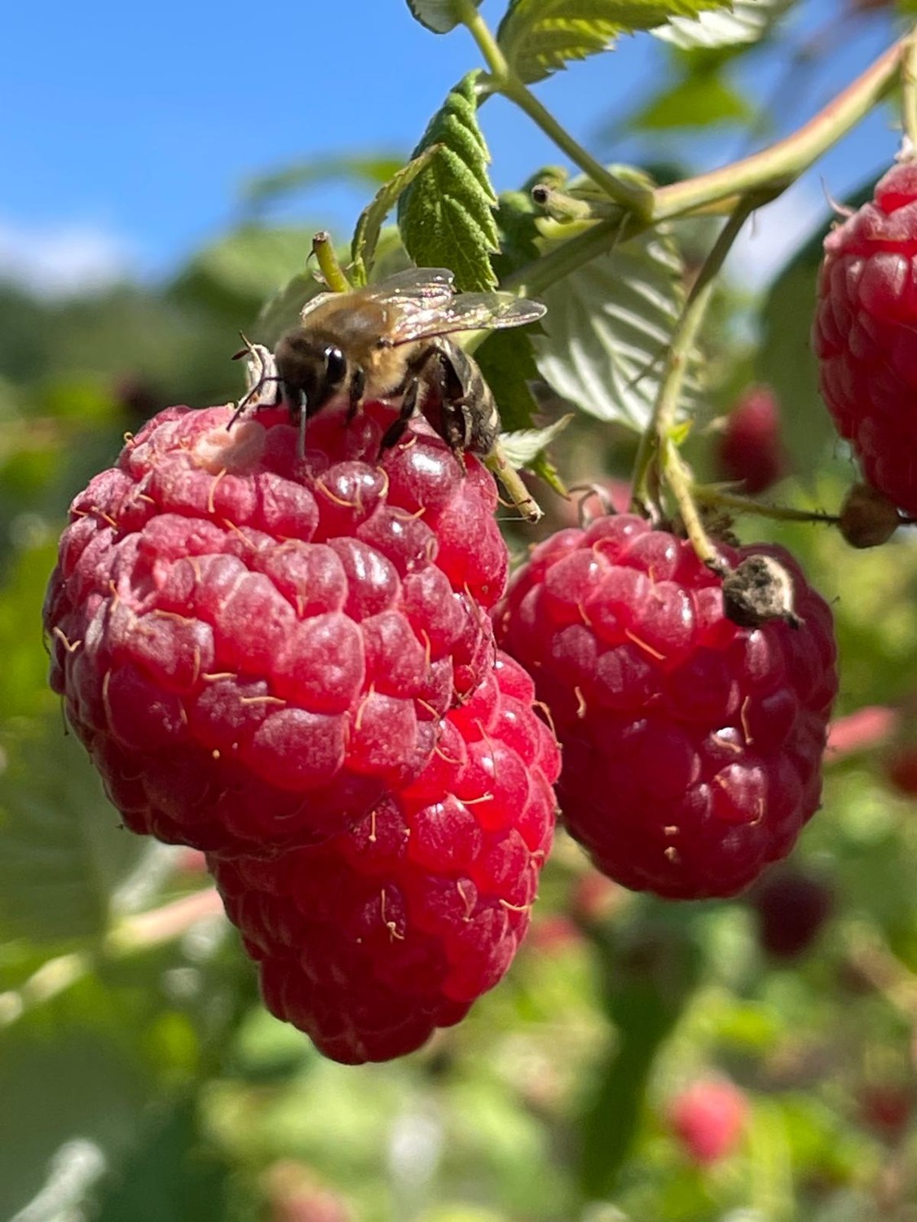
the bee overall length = 1.4 centimetres
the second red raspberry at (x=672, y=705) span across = 2.0 centimetres
